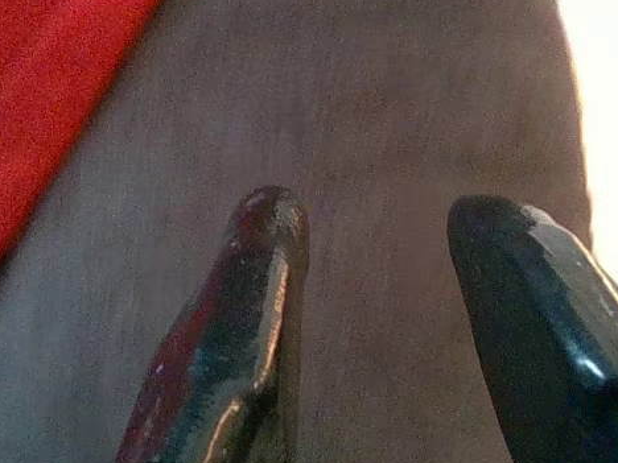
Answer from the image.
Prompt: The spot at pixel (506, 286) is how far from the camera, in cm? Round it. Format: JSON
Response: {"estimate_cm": 7}

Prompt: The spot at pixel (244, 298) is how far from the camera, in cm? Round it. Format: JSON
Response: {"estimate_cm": 6}

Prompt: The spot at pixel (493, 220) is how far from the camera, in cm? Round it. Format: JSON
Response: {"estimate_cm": 8}

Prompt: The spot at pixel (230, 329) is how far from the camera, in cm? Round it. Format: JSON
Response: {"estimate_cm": 6}

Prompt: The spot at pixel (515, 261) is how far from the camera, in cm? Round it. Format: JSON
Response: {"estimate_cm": 7}

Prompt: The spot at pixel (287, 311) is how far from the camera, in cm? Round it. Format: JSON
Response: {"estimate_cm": 7}

